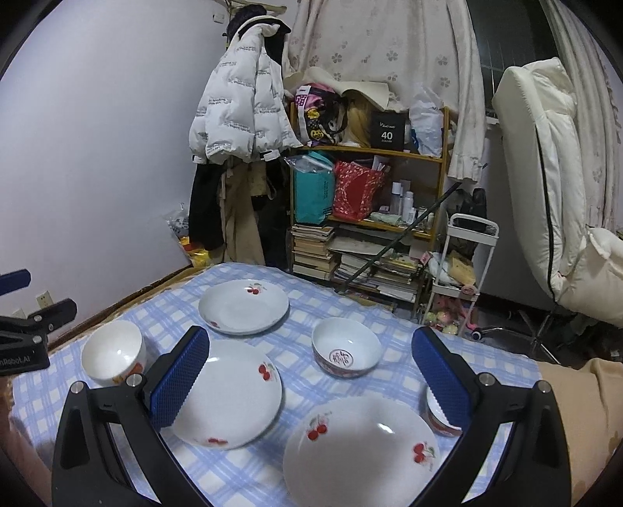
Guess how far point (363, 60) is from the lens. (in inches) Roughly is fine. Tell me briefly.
36 in.
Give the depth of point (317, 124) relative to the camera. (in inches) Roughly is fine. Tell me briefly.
Around 37 in.
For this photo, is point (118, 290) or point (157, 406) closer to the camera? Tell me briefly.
Going with point (157, 406).
